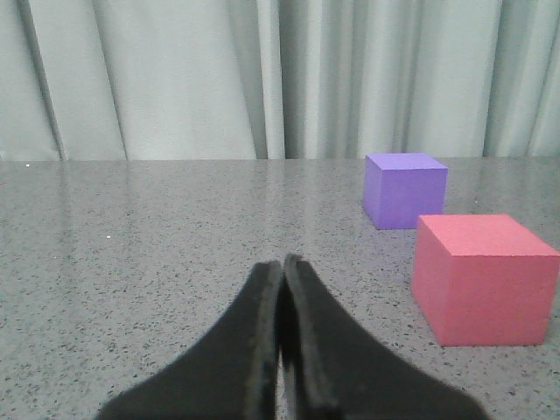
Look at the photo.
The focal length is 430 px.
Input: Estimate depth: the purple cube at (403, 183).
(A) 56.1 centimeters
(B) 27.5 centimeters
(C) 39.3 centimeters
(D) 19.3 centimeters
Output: C
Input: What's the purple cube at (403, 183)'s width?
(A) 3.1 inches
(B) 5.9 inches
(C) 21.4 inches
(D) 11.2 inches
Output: A
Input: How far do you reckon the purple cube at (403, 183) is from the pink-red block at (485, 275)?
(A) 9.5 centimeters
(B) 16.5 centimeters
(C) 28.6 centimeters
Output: B
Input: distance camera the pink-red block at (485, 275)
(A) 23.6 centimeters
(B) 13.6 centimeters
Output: A
